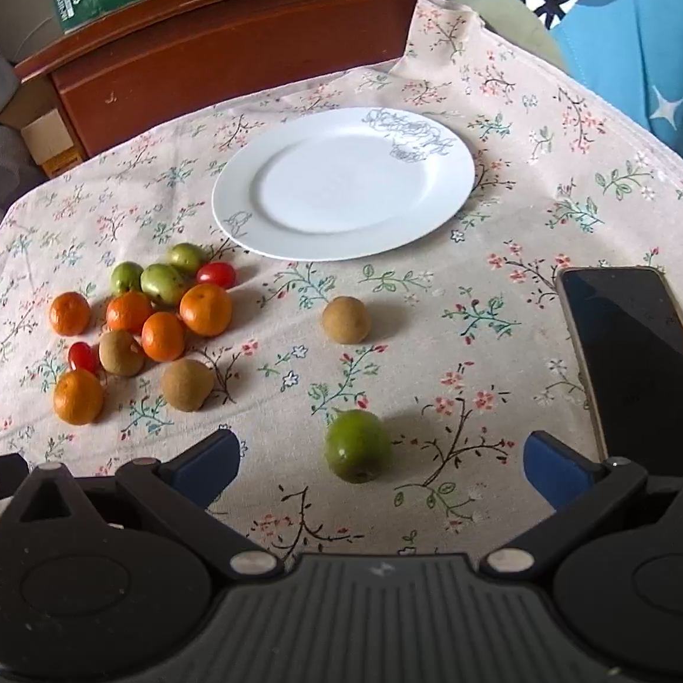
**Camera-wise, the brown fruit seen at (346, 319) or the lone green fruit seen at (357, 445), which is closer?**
the lone green fruit

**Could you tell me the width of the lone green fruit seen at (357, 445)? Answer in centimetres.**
2.9 centimeters wide.

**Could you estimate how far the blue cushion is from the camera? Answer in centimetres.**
About 17.9 centimeters.

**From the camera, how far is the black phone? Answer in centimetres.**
That's 21.1 centimeters.

